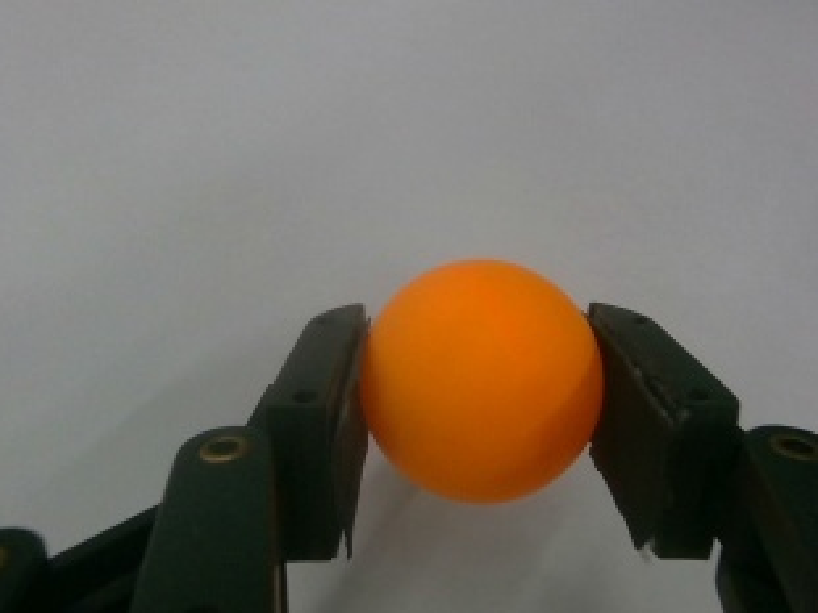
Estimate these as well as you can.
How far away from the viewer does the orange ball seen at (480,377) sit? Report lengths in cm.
7.0 cm
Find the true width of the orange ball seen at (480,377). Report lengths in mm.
33 mm
